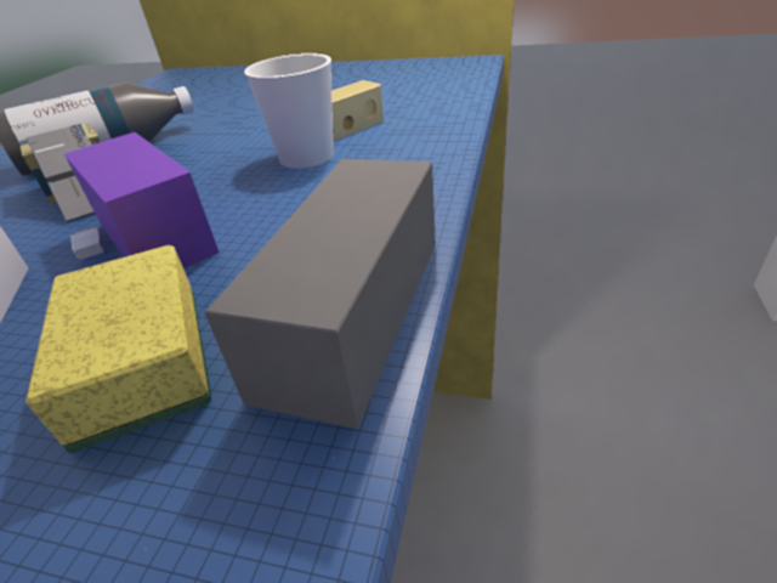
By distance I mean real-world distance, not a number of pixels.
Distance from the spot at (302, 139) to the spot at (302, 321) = 30.8 centimetres
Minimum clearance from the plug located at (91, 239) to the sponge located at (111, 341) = 9.2 centimetres
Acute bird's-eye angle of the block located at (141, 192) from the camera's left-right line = 50°
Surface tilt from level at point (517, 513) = 0°
